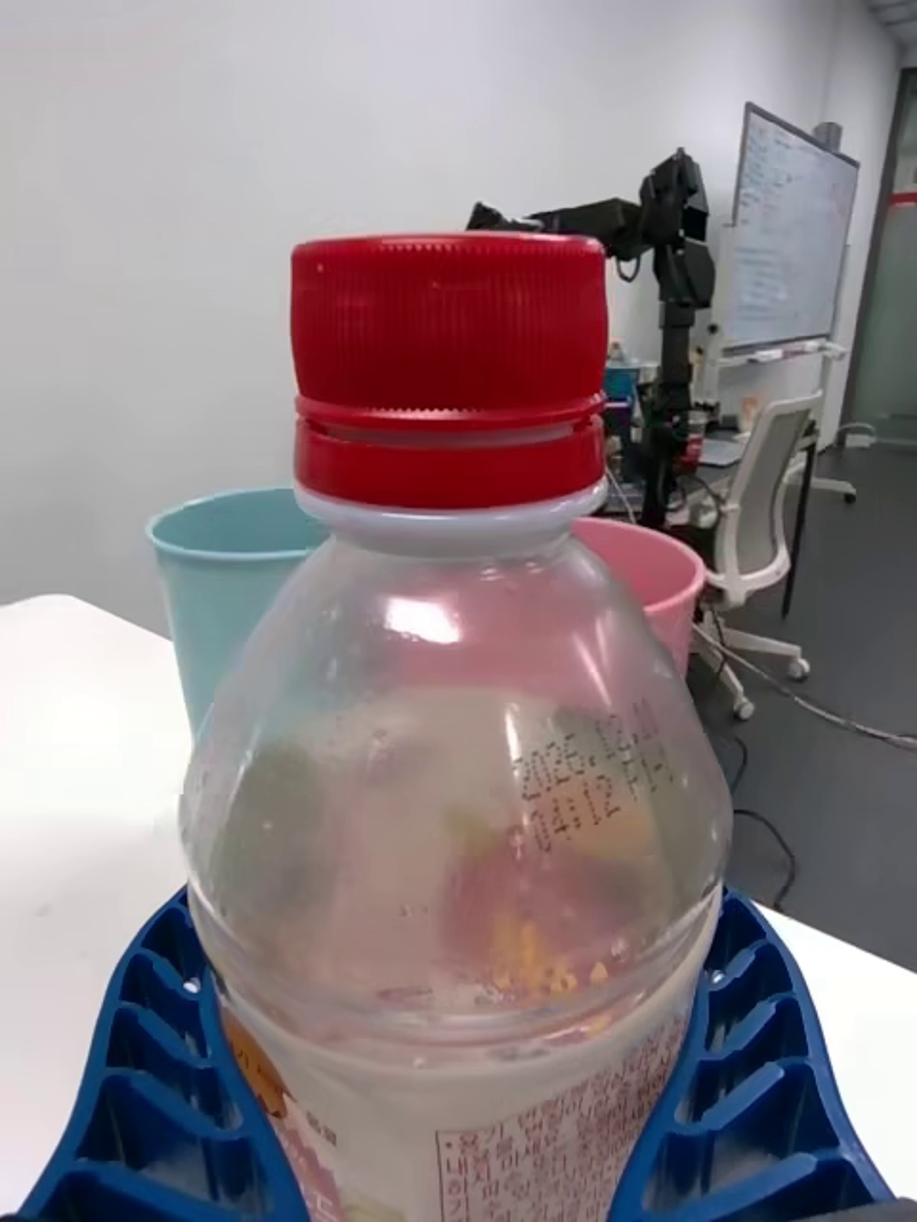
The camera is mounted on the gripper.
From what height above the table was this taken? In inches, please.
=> Approx. 13.3 in
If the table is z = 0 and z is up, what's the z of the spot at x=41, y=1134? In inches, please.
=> Approx. 0.0 in
